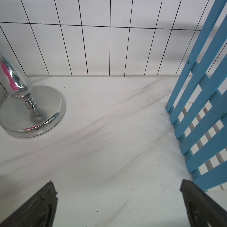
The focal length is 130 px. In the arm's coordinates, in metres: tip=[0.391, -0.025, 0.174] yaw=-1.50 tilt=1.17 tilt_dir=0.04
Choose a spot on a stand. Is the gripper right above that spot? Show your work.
Stand: at (46, 110)
Going straight down, the gripper lands at: (107, 210)
Error right in the picture ≈ -0.158 m
Error up in the picture ≈ 0.184 m
Picture right, in the arm's axes = (cos(yaw), sin(yaw)) = (cos(-1.50), sin(-1.50)) = (0.071, -0.997)
Picture up, in the arm's axes = (-sin(yaw), cos(yaw)) = (0.997, 0.071)
Move = error right × picture right + error up × picture up = -0.158 × (0.071, -0.997) + 0.184 × (0.997, 0.071) = (0.172, 0.171) m
Goal = tip + move = (0.391, -0.025) + (0.172, 0.171) = (0.563, 0.146) m
Distance to move = √(0.172² + 0.171²) = 0.243 m
Lined up (within 0.02 m)? 0.243 ≥ 0.02, so no
